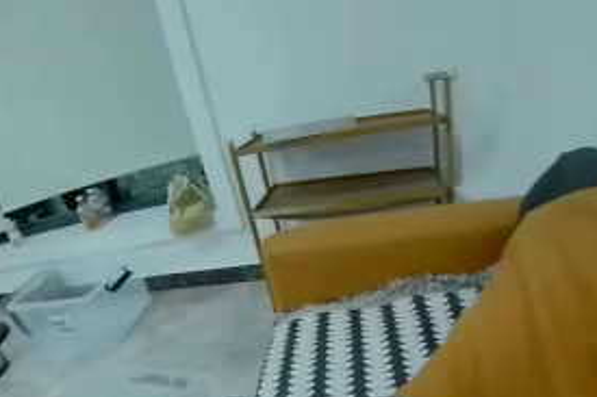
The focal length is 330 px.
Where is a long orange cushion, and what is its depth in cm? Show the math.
Pixel: (335, 259)
Opposite edges: (386, 213), (399, 277)
Size in the image = √((399 - 386)² + (277 - 213)²) = 65 px
Actual size ≈ 13.3 cm
Depth = focal length · actual size / size in the image = 330 · 13.3 / 65 = 67.5 cm
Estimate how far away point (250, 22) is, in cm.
104.4
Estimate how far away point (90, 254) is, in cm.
158.3
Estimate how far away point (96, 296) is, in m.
1.23
